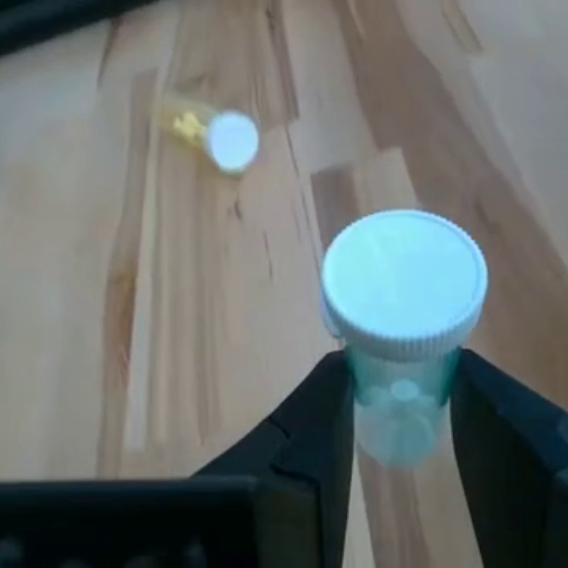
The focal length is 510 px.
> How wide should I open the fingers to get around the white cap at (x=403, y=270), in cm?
2.5 cm
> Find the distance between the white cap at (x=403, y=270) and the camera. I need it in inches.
3.2 in
